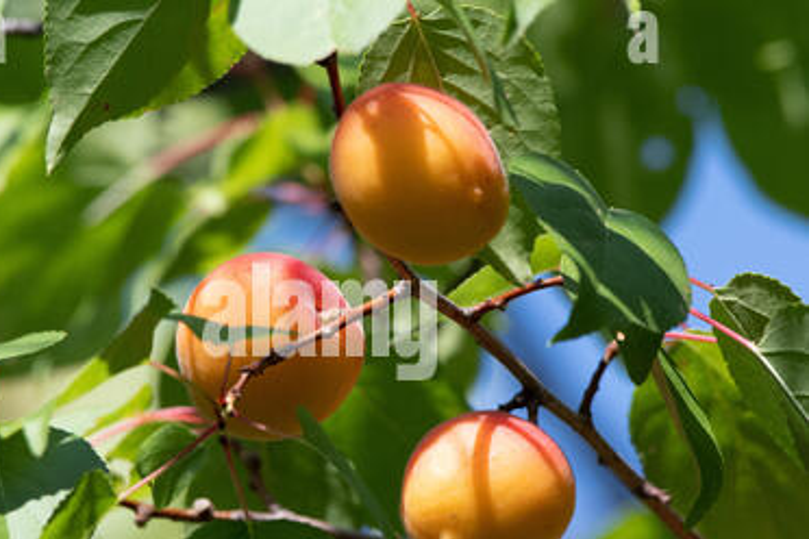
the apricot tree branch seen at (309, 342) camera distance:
0.491 metres
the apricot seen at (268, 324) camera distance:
0.501 metres
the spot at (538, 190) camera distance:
0.451 metres
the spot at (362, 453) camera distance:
0.575 metres
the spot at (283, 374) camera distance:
0.502 metres
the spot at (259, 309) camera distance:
0.502 metres
